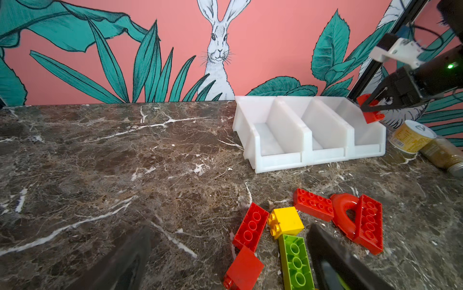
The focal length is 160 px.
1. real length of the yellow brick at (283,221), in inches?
Around 1.9 inches long.
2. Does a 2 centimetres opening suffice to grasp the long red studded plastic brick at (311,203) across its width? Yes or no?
No
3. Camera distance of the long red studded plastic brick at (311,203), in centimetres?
Close to 29.5 centimetres.
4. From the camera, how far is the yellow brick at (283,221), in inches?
Somewhere near 9.9 inches.
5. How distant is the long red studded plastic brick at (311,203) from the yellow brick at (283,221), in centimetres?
Approximately 8.0 centimetres.
